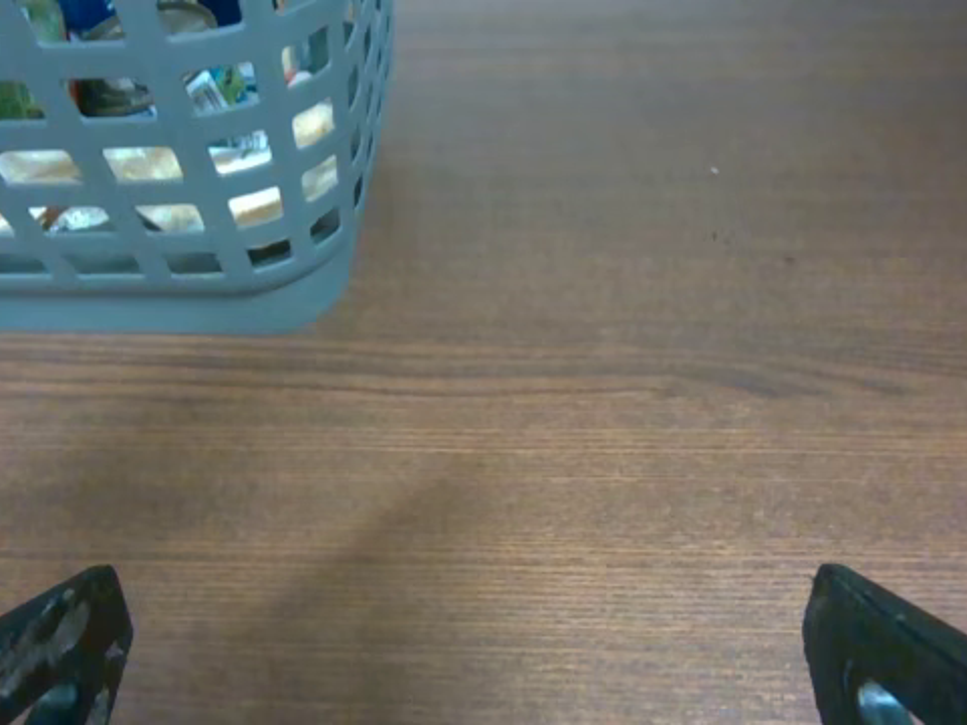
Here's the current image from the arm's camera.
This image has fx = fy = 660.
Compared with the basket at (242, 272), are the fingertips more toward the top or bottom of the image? Bottom
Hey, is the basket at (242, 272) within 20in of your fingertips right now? Yes
